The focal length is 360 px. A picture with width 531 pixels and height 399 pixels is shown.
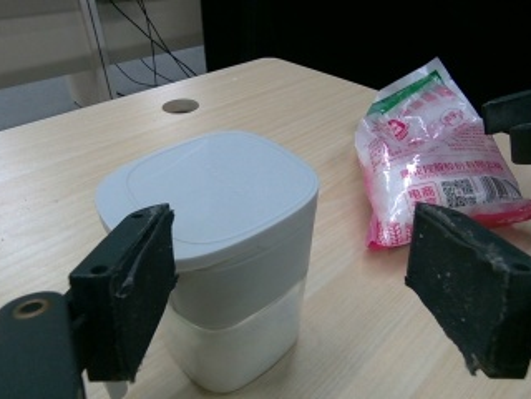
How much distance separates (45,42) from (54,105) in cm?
69.5

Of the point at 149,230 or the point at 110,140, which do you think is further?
the point at 110,140

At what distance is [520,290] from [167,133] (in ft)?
1.344

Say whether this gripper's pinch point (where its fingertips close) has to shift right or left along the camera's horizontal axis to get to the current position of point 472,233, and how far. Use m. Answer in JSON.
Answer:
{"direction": "right", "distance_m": 0.036}

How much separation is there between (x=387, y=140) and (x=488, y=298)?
0.852 feet

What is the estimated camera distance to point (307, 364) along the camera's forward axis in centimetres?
20.5

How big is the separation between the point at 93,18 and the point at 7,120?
2.780 feet

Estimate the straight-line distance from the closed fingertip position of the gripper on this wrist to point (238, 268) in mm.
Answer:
34

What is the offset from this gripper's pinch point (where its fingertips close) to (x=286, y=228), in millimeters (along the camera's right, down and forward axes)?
(-2, 5, 27)

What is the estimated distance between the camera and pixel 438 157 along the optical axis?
28.1 cm

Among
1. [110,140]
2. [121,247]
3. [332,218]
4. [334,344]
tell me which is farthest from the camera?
[110,140]

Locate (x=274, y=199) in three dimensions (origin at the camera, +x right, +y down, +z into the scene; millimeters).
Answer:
(4, 0, 144)

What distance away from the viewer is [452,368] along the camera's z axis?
0.206 metres

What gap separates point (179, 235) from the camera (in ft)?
0.420

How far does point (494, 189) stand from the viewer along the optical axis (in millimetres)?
263

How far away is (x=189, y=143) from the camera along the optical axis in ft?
0.576

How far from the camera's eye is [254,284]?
0.143m

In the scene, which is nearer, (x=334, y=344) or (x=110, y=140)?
(x=334, y=344)

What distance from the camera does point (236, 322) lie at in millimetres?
152

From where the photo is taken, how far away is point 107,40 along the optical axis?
1.444m

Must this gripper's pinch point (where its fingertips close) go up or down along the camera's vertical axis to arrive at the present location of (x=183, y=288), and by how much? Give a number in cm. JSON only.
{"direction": "down", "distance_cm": 2.7}

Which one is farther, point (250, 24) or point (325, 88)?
point (250, 24)

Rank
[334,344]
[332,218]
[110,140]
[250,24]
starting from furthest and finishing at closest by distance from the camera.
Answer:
1. [250,24]
2. [110,140]
3. [332,218]
4. [334,344]

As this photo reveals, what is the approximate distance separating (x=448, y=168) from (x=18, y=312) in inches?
11.18

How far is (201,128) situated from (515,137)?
12.99 inches

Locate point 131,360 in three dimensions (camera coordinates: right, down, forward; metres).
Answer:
(-0.025, 0.030, 0.066)

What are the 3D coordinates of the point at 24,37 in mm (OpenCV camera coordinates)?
(-854, -573, 1250)
